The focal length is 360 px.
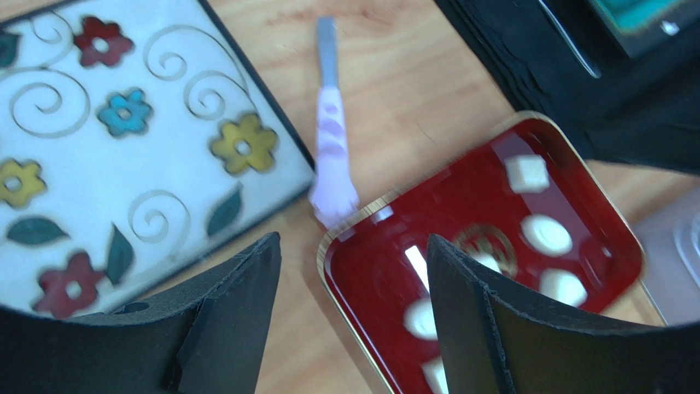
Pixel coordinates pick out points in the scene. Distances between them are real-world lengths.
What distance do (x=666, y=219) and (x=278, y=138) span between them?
325mm

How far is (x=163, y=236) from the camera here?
0.771 feet

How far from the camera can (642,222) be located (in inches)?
12.40

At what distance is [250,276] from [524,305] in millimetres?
74

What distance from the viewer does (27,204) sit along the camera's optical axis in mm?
226

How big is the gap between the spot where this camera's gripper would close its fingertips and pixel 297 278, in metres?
0.120

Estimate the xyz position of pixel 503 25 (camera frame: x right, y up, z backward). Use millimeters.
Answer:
(141, 166, -335)

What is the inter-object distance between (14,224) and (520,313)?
0.290 meters

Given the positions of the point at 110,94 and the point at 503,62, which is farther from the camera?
the point at 503,62

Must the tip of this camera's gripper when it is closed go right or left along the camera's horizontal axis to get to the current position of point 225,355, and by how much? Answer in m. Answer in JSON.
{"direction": "left", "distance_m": 0.031}

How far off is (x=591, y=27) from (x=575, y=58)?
4.0 cm

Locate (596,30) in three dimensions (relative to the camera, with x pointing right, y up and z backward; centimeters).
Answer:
(23.9, 16.8, -34.7)

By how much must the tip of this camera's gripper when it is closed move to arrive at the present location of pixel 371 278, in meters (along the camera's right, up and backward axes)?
(0.013, -0.038, -0.113)

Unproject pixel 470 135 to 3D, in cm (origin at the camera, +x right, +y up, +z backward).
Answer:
(10.1, 5.7, -31.0)

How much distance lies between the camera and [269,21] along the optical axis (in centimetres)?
30.2

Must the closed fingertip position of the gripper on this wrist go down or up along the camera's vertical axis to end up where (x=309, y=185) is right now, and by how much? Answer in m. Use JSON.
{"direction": "up", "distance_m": 0.030}

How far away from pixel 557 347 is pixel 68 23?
346 mm

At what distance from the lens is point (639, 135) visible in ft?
1.014

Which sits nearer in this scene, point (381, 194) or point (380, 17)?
point (381, 194)

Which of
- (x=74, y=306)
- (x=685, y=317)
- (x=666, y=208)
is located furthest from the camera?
(x=666, y=208)

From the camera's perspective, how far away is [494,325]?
0.077 m

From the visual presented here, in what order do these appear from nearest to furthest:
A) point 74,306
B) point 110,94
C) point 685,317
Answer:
point 74,306
point 110,94
point 685,317

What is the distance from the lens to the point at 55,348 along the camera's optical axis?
4.1cm

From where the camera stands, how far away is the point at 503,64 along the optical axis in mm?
324

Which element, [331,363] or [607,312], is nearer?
[331,363]

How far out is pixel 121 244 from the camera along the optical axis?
0.755 ft

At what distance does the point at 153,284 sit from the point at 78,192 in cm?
8.2
